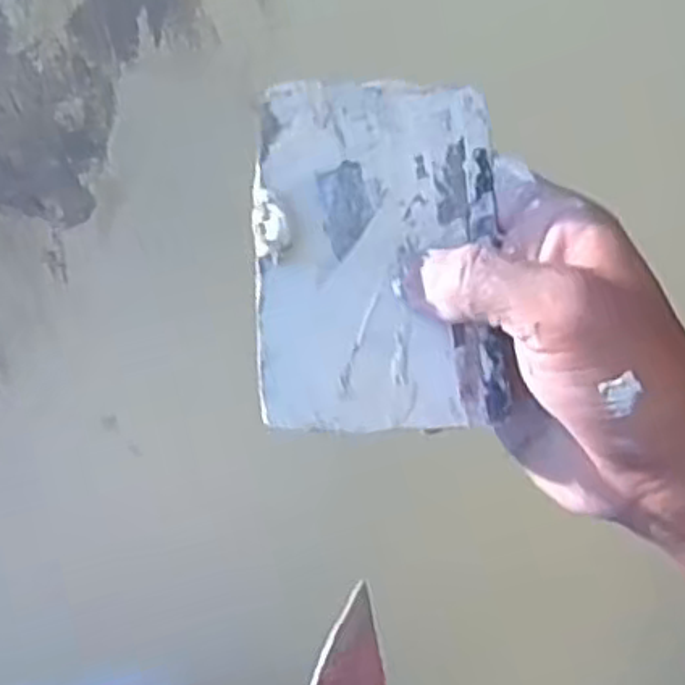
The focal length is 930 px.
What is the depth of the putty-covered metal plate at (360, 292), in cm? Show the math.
Edge pixels: (379, 82), (379, 434)
Real span ~ 11.7 cm
Span in pixels = 434 - 82 = 352 px
Depth = focal length * real span / span in pixels = 930 * 11.7 / 352 = 30.9 cm
